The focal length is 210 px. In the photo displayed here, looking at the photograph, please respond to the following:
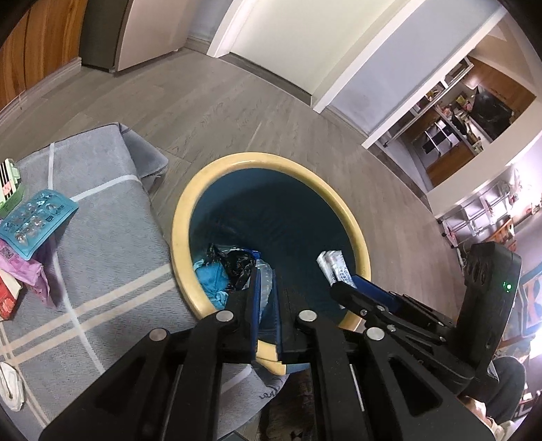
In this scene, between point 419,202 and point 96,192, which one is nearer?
point 96,192

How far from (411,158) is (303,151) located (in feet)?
7.09

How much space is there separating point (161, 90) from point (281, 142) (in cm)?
53.6

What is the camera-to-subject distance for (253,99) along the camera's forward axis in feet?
2.97

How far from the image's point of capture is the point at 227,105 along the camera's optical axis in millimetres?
773

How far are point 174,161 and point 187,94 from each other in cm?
38.8

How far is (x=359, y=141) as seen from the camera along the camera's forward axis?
128.2 cm

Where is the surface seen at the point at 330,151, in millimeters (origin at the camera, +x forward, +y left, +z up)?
(989, -294, 337)

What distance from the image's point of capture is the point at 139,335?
0.467 feet

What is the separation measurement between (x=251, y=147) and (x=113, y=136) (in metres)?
0.53

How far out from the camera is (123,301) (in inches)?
5.87

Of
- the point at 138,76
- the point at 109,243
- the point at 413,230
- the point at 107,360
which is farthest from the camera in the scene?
the point at 413,230

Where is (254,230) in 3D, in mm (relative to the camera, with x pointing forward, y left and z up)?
(419, 32, -20)

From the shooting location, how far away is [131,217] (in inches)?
7.39

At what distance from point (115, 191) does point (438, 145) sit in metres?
3.02

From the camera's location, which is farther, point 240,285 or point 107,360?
point 240,285

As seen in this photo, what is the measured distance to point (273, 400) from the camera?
307mm

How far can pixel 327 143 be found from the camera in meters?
1.02

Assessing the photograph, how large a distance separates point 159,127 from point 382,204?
3.494ft

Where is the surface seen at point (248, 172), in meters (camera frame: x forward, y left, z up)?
(0.280, 0.030, 0.065)

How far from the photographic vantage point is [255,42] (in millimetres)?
1087

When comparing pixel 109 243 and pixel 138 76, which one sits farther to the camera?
pixel 138 76

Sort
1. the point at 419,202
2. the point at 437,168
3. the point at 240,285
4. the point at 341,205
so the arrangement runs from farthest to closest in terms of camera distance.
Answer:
1. the point at 437,168
2. the point at 419,202
3. the point at 240,285
4. the point at 341,205
